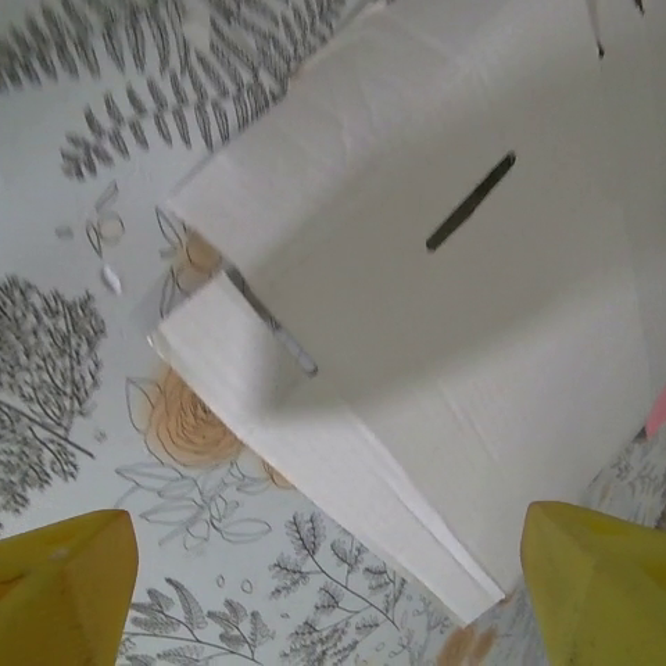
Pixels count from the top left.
[INFO] horizontal and vertical end effector correction for the paper box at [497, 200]: 0.050 m right; 0.038 m up
[INFO] estimated depth of the paper box: 0.157 m
